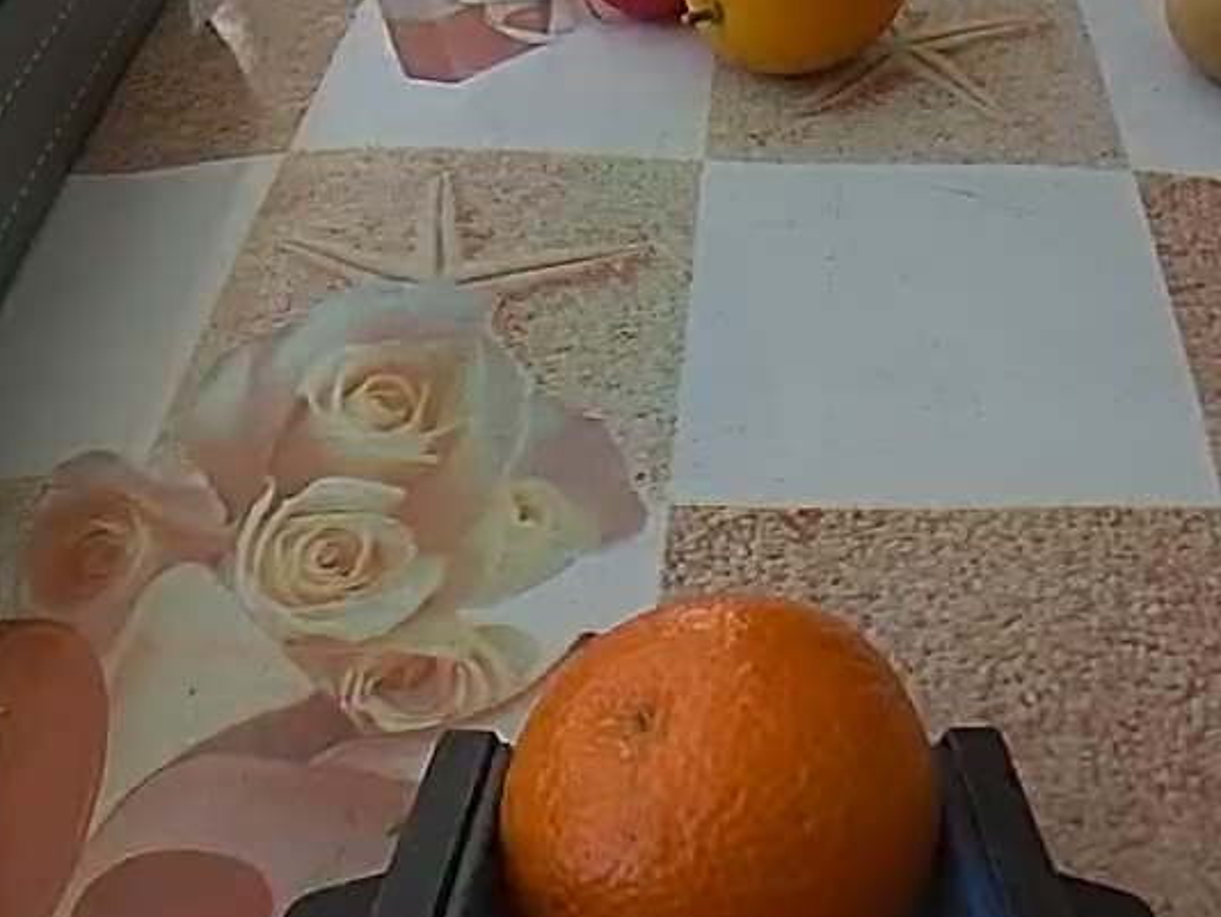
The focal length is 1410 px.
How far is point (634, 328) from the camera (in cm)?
17.7
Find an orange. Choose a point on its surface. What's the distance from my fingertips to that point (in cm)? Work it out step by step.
Where the fingertips would meet: pixel (711, 790), depth: about 13.1 cm
Orange: pixel (716, 822), depth: about 9.8 cm
Ahead = object depth - fingertip depth = 9.8 - 13.1 = -3.3 cm
Right of the fingertips: about 0.0 cm
Down from the fingertips: about -0.6 cm
Total distance = sqrt(ahead^2 + right^2 + down^2) = sqrt((-3.3)^2 + 0.0^2 + (-0.6)^2) = 3.4 cm
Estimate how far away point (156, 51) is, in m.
0.234
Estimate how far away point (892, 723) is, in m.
0.107
